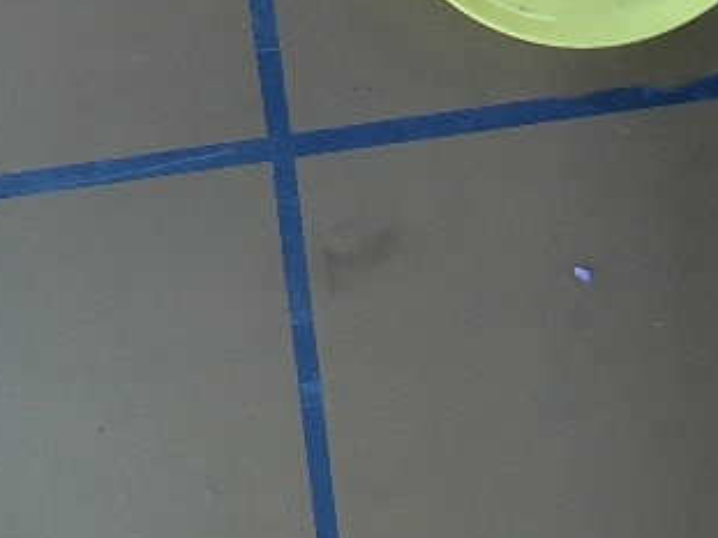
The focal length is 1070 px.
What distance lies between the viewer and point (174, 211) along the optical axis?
0.443 metres

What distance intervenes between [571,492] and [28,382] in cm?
24.5

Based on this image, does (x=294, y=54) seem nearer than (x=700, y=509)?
Yes

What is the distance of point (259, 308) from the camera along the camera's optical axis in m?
0.453

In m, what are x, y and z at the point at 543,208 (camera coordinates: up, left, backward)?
(0.025, -0.077, -0.465)

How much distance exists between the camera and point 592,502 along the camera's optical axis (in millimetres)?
486

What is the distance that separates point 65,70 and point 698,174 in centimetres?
26.8

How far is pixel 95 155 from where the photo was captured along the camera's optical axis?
0.435 m

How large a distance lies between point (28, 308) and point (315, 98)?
5.84 inches

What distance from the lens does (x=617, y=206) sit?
1.540 feet

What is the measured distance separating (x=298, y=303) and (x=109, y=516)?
0.412 feet

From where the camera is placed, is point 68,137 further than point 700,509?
No

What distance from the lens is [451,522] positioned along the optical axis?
18.83 inches

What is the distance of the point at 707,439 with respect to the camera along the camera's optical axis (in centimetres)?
49.0

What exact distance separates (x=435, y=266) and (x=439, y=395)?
5.7 cm

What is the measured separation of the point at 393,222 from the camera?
456mm

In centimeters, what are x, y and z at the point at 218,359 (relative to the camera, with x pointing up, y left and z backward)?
(-3.9, 6.0, -45.4)

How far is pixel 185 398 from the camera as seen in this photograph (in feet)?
1.488

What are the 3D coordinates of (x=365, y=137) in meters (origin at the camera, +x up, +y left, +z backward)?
(0.054, -0.002, -0.450)

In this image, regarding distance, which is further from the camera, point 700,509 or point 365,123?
point 700,509
